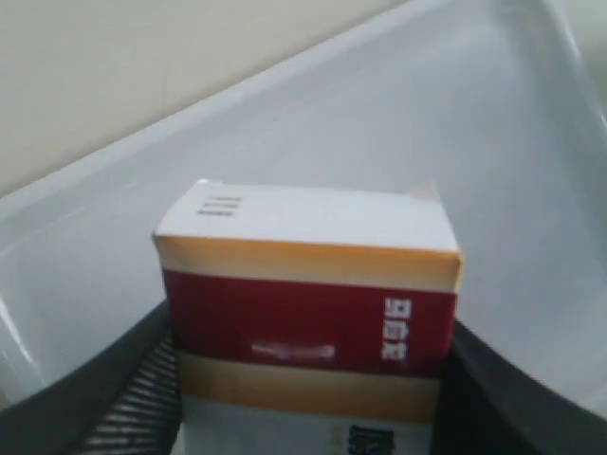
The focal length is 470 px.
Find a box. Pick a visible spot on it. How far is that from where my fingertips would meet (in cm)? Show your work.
Where the fingertips would meet: pixel (308, 330), depth ≈ 12.0 cm
Box: pixel (313, 296), depth ≈ 8.5 cm
Ahead = object depth − fingertip depth = 8.5 − 12.0 = -3.5 cm
Right of the fingertips ≈ 0.0 cm
Down from the fingertips ≈ -1.6 cm
Total distance = √(ahead² + right² + down²) = √((-3.5)² + 0.0² + (-1.6)²) = 3.8 cm
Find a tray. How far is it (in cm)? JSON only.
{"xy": [469, 94], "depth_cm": 19.8}
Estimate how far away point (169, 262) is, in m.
0.086
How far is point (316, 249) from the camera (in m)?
0.081
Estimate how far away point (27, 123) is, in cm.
17.9
